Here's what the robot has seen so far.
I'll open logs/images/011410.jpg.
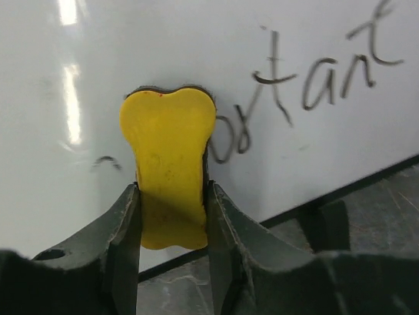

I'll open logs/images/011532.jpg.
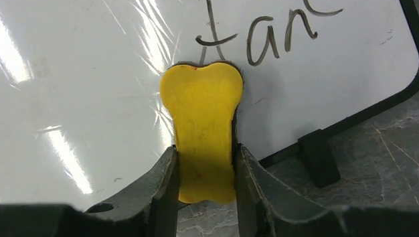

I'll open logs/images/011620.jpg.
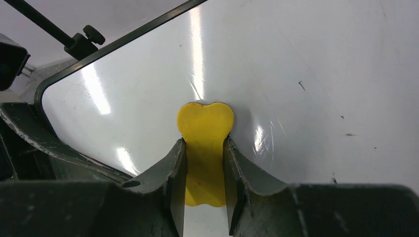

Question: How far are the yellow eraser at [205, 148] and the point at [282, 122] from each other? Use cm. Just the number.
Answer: 6.7

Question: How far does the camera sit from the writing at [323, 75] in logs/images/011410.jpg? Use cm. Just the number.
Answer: 14.0

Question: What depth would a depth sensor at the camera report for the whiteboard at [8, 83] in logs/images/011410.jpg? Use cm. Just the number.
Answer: 11.3

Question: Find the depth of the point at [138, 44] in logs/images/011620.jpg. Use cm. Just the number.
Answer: 15.7

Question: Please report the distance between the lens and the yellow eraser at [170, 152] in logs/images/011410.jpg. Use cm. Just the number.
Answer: 12.9

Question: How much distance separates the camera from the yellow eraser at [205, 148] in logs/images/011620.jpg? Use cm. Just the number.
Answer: 13.6

